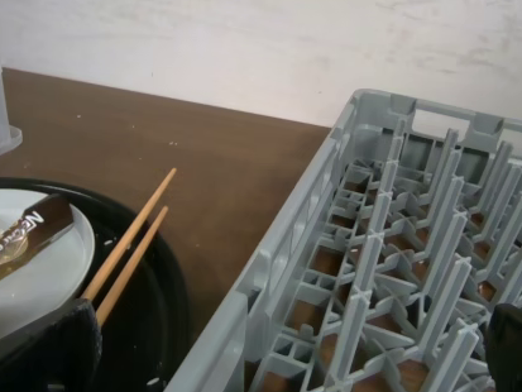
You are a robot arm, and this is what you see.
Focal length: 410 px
[INFO] the plate at (48,280) sideways correction: left: 7.1 in
[INFO] the brown-gold wrapper at (10,239) along-axis offset from the jaw tips: 6.8 in
[INFO] end effector lateral offset to the brown-gold wrapper at (10,239): left: 8.0 in
[INFO] forward gap from fingertips along the approach axis to the plate at (48,280): 6.7 in
